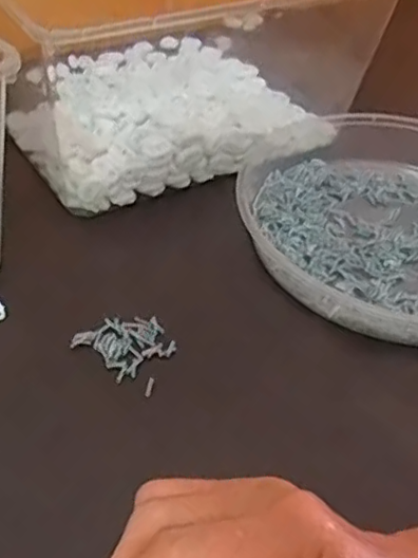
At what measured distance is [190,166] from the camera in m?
0.51

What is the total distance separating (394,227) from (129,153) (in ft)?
0.66

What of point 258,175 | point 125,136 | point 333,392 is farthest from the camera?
point 258,175

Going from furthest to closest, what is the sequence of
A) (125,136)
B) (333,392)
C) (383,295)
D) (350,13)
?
1. (350,13)
2. (125,136)
3. (383,295)
4. (333,392)

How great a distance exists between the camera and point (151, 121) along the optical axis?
0.50 metres

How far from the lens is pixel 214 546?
20.3 centimetres

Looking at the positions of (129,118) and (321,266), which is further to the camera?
(129,118)

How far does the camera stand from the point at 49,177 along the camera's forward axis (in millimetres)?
495

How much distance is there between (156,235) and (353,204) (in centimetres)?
15.9

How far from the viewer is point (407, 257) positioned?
47.3 cm

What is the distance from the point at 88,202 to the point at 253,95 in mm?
195

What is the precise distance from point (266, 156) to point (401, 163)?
115 mm

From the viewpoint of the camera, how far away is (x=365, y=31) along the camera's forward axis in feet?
2.22

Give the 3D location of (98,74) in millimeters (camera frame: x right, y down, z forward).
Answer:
(-109, -200, 648)

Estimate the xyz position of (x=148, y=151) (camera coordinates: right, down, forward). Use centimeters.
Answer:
(-4.5, -9.2, 47.9)

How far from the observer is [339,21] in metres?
0.70

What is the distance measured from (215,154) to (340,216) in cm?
10.7

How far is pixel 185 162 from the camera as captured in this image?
1.649 feet

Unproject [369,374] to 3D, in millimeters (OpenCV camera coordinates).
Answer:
(96, 58, 396)

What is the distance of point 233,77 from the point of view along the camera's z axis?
0.62 m

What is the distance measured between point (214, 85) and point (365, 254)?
0.22 metres

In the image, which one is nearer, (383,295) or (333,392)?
(333,392)
